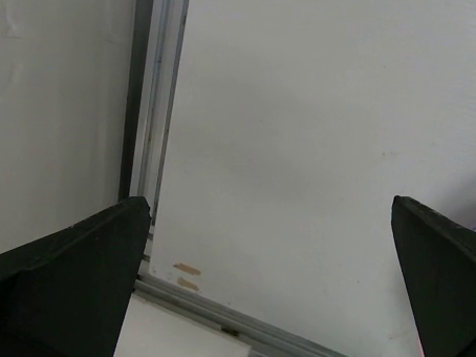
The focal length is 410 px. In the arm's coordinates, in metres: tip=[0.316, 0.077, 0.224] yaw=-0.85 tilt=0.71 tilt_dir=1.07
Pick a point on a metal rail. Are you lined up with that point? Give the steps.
Metal rail: pixel (160, 81)
Spot straight below the gripper: (345, 124)
Gap right in the image ≈ -0.184 m
Gap up in the image ≈ 0.035 m
Image right, in the arm's axes = (cos(yaw), sin(yaw)) = (cos(-0.85), sin(-0.85)) = (0.660, -0.751)
Image up, in the arm's axes = (-sin(yaw), cos(yaw)) = (0.751, 0.660)
Move = gap right * image right + gap up * image up = -0.184 * (0.660, -0.751) + 0.035 * (0.751, 0.660) = (-0.095, 0.161) m
Target = tip + move = (0.316, 0.077) + (-0.095, 0.161) = (0.221, 0.238) m
Distance to move = sqrt((-0.095)^2 + 0.161^2) = 0.187 m
Lined up (within 0.02 m)? 0.187 >= 0.02, so no
